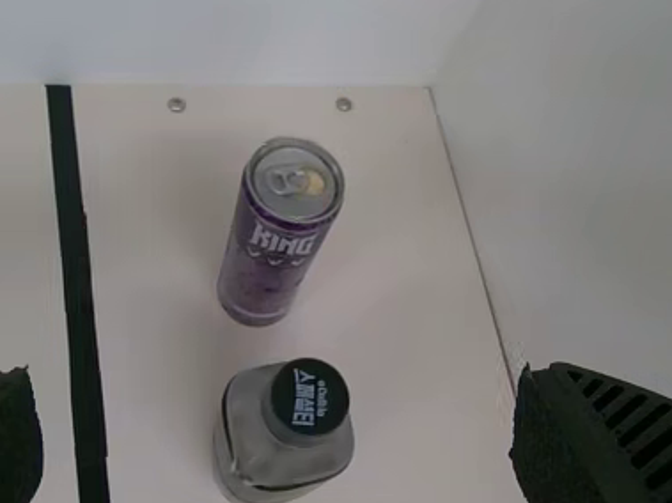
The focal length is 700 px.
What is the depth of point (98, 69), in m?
0.532
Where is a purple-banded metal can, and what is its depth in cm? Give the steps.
Location: (293, 183)
Opposite edges: (233, 222), (320, 242)
Size in pixels = sqrt((320 - 233)^2 + (242 - 222)^2) = 89 px
True size: about 5.2 cm
Distance from the camera = focal length * true size / size in pixels = 700 * 5.2 / 89 = 40.9 cm
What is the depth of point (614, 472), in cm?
8.4
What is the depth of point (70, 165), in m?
0.516
